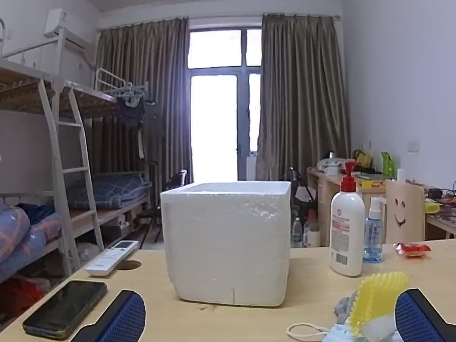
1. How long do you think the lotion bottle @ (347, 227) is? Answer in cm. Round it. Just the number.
20
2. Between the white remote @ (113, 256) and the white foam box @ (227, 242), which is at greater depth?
white remote
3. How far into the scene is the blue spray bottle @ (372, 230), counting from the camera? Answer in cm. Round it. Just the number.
58
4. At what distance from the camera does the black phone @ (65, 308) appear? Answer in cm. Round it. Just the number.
35
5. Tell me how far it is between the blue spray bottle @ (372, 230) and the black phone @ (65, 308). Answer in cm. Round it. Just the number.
55
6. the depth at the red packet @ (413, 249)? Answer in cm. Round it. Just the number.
59
